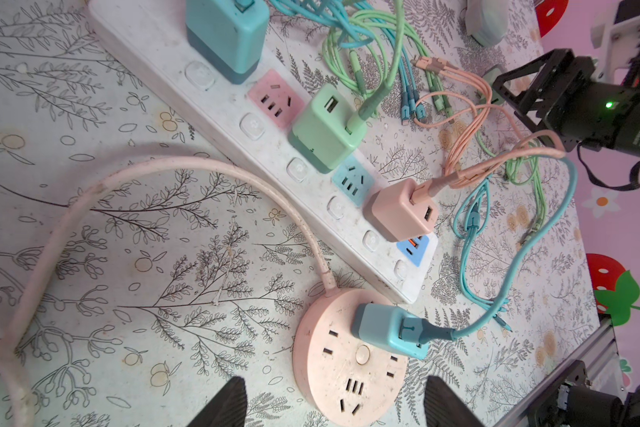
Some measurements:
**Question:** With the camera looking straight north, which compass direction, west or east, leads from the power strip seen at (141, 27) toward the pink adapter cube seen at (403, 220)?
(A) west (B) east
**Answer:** B

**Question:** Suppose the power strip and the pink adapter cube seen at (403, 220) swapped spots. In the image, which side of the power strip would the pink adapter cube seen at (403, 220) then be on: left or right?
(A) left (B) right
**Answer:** A

